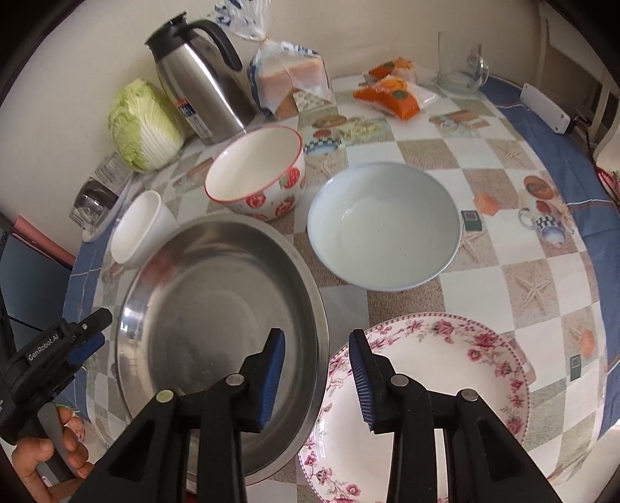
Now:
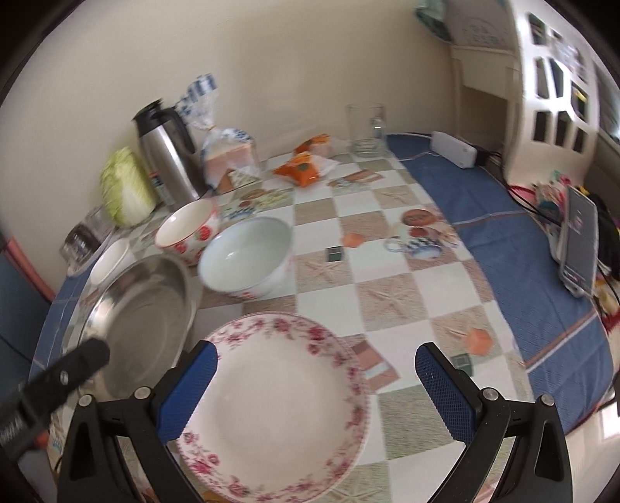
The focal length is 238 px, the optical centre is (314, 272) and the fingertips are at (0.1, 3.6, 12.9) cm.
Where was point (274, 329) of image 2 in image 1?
[432, 331]
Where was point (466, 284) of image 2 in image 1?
[583, 280]
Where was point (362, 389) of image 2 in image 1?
[526, 403]
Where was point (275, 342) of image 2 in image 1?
[429, 345]
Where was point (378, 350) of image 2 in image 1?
[523, 349]
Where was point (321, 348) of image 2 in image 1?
[483, 355]
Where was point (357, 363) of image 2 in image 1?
[527, 377]
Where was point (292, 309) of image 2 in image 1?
[438, 297]
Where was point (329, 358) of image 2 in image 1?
[492, 366]
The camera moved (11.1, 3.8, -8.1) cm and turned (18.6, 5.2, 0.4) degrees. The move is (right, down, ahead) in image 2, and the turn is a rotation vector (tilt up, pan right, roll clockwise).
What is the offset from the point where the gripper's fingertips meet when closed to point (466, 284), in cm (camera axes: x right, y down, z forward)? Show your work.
Same point in image 1: (583, 280)
Lens distortion: too large to triangulate
Depth by eye ≈ 22.3 cm
Right of the camera ≈ 16.7 cm
Down from the camera ≈ 1.3 cm
From the fingertips = (right, down, depth) − fingertips = (16.7, 1.3, 22.3) − (0.1, 3.6, 12.9) = (16.6, -2.3, 9.4) cm
Between the fingers? no
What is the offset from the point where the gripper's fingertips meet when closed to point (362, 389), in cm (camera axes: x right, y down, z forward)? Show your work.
Same point in image 1: (526, 403)
Lens distortion: too large to triangulate
Depth by eye ≈ 15.9 cm
Right of the camera ≈ 3.6 cm
Down from the camera ≈ 8.7 cm
From the fingertips = (right, down, depth) − fingertips = (3.6, 8.7, 15.9) − (0.1, 3.6, 12.9) = (3.5, 5.1, 3.0) cm
Between the fingers? no
